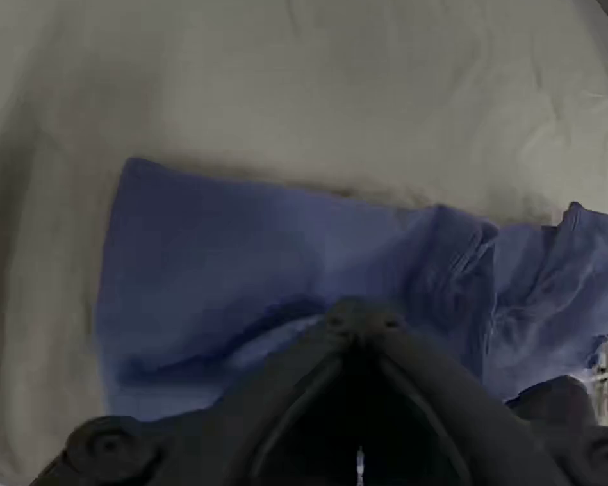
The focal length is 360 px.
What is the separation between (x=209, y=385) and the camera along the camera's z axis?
5.96 inches

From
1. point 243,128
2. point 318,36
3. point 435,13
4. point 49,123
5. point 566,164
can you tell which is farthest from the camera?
point 566,164

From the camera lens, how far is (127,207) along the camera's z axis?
0.148 meters

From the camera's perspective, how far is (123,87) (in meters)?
0.156

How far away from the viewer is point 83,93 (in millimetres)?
147

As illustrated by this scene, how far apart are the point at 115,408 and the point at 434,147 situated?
0.254m

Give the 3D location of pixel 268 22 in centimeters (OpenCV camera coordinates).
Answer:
(-2.7, -13.5, 19.7)

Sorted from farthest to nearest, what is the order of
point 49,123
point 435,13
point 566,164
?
1. point 566,164
2. point 435,13
3. point 49,123

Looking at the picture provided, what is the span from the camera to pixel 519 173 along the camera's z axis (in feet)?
0.989

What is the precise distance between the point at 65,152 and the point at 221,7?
123 mm

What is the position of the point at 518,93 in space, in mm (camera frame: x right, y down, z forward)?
(239, -160, 331)

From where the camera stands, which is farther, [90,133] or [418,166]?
[418,166]

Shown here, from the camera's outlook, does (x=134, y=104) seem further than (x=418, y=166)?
No

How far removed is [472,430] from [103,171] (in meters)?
0.166

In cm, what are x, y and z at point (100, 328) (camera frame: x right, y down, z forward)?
(-8.5, 4.0, 13.9)

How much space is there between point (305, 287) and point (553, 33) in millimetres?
621

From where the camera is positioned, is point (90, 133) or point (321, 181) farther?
point (321, 181)

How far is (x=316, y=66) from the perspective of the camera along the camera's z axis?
0.210 metres

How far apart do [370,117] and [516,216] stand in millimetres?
173

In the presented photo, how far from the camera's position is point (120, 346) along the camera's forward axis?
0.460ft

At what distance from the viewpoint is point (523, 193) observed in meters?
0.301

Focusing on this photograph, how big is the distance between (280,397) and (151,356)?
9.4 cm

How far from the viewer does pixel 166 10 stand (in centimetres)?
16.7
